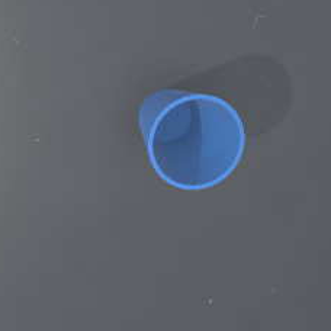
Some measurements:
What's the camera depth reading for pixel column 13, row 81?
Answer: That's 0.454 metres.
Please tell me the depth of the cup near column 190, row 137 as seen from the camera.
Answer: It's roughly 0.478 metres from the lens.
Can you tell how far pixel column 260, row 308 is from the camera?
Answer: It's 0.557 metres away.
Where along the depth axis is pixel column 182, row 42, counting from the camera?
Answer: It's about 0.476 metres away.
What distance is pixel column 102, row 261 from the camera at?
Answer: About 0.511 metres from the camera.
